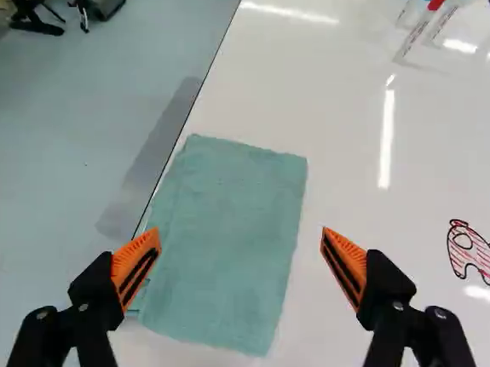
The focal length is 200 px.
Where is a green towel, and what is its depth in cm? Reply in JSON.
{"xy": [230, 239], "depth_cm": 24.5}
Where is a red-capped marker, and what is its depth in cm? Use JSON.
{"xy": [424, 22], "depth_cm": 31.6}
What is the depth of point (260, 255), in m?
0.239
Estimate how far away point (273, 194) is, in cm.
27.0
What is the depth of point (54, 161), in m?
1.206
